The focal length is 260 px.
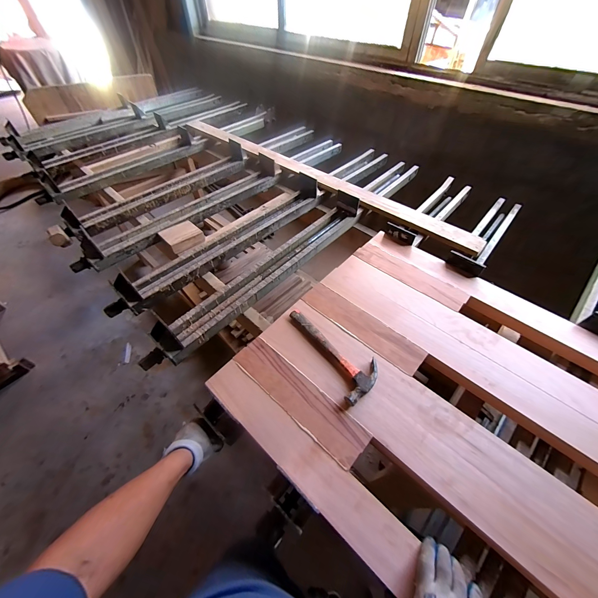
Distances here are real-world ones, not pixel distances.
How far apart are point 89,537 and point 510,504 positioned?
0.693 m

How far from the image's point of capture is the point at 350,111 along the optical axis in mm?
1644

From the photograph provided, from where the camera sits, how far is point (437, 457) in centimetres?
55.2

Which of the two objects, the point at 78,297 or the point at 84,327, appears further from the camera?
the point at 78,297

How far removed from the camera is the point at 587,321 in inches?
27.84

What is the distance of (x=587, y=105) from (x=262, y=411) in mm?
1663

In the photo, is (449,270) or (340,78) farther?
(340,78)

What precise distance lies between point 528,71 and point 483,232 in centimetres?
79.0

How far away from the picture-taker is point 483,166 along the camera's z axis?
1345 millimetres

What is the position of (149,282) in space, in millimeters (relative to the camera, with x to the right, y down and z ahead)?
(-537, -57, 948)

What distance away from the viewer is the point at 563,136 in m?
1.086

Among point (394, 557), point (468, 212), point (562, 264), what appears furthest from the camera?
point (468, 212)

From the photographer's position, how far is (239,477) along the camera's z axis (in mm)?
1251

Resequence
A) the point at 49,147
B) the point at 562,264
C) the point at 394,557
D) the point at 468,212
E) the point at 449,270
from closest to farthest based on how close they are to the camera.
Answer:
the point at 394,557 → the point at 449,270 → the point at 562,264 → the point at 468,212 → the point at 49,147

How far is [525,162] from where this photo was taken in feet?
3.984

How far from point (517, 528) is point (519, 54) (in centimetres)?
171.6

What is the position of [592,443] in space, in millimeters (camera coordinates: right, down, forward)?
(636, 314, 573)

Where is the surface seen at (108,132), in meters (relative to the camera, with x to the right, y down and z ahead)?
(-1.395, -1.216, 1.934)

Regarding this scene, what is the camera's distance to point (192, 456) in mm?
540

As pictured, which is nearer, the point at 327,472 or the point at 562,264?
the point at 327,472

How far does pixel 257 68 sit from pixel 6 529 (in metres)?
3.005

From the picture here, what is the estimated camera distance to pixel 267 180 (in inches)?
52.52

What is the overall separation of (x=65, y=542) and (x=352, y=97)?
208.0 centimetres
